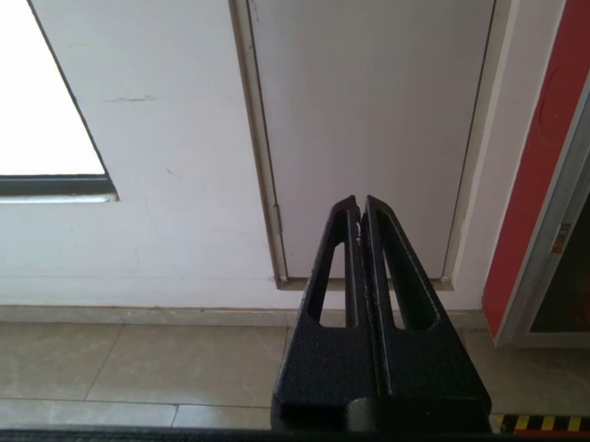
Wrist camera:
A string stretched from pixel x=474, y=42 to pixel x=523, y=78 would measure 13.3 cm.
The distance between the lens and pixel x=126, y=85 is 98.7 cm.
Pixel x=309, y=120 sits 100.5 cm from the camera.
